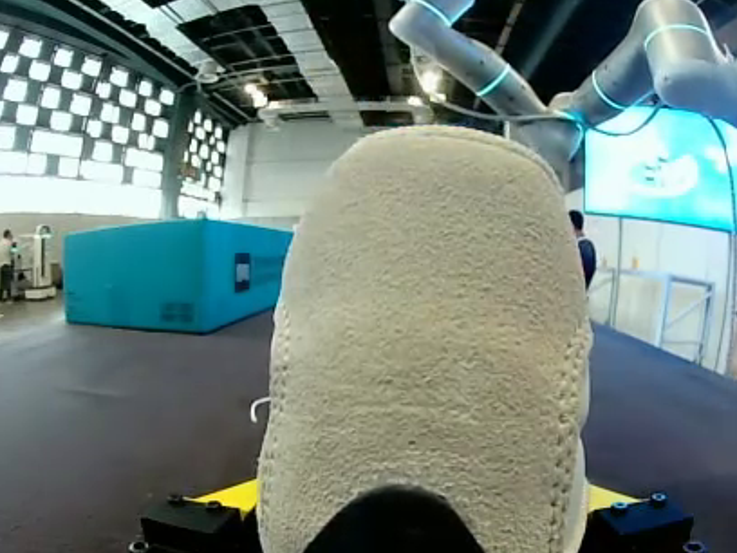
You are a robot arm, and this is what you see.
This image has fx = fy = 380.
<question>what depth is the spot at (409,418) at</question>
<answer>0.2ft</answer>
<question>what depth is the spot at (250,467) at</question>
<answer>0.5ft</answer>
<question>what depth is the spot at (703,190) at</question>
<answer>4.3ft</answer>
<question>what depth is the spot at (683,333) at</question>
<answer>8.1ft</answer>
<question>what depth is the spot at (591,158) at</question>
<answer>5.7ft</answer>
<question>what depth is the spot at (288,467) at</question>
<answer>0.2ft</answer>
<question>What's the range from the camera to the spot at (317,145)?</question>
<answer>24.4ft</answer>
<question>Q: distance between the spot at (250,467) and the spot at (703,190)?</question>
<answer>7.0ft</answer>
